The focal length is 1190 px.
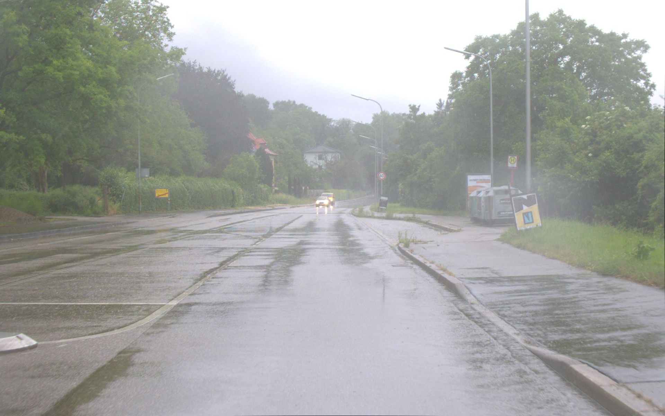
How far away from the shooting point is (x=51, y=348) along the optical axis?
35.9 ft

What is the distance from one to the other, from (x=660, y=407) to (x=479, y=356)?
10.2ft

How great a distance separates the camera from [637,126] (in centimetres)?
4527

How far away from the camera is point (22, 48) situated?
51.9 metres

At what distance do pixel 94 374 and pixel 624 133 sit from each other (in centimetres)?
3883

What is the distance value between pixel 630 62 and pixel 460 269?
5264 cm

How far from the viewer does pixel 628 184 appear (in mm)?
45399

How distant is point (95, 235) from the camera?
1106 centimetres

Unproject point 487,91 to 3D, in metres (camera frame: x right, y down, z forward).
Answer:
(9.32, -6.60, 70.21)

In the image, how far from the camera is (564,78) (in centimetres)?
6841

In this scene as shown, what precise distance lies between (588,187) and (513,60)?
26874 mm

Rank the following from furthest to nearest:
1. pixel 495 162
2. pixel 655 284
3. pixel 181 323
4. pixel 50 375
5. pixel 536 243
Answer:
1. pixel 495 162
2. pixel 536 243
3. pixel 655 284
4. pixel 181 323
5. pixel 50 375

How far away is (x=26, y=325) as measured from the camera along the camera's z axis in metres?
10.9

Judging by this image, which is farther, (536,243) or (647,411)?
(536,243)

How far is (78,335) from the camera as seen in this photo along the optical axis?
11321 mm

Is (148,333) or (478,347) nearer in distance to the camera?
(478,347)

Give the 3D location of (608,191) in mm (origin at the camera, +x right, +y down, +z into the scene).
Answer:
(10624, -451, 45294)

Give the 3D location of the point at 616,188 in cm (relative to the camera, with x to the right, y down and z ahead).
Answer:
(1092, -60, 4533)

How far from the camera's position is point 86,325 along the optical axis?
11.0 metres

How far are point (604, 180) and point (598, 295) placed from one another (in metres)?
30.0

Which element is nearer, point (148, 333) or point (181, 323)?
point (148, 333)

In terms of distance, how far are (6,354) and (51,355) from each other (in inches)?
16.0

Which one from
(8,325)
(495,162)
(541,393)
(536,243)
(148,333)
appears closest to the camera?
(541,393)
